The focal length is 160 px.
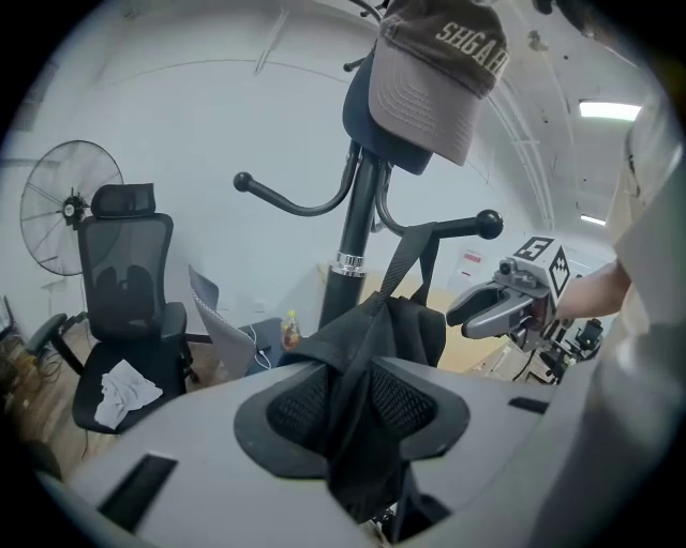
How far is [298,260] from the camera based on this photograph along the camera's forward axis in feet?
3.706

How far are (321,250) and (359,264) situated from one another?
3.295 ft

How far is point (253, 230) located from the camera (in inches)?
37.58

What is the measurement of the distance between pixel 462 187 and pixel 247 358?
2.262m

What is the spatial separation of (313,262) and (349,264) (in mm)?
1019

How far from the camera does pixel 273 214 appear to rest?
3.171ft

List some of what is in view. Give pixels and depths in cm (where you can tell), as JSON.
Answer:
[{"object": "end knob", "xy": [489, 224], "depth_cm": 8.8}, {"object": "grey cap", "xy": [440, 76]}]

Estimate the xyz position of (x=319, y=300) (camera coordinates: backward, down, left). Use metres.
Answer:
(-1.305, 0.199, 0.206)

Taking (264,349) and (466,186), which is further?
(466,186)

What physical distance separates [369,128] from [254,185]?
0.428 feet

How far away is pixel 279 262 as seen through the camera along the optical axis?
1087 millimetres

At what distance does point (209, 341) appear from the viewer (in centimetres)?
98.6

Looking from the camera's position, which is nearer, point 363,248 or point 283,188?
point 363,248

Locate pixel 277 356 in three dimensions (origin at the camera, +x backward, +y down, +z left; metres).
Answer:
(-0.674, 0.378, 0.316)

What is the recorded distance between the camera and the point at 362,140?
0.136 m

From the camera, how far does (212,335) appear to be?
376 mm

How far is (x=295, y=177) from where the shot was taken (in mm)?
927

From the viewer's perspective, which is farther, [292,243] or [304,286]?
[304,286]
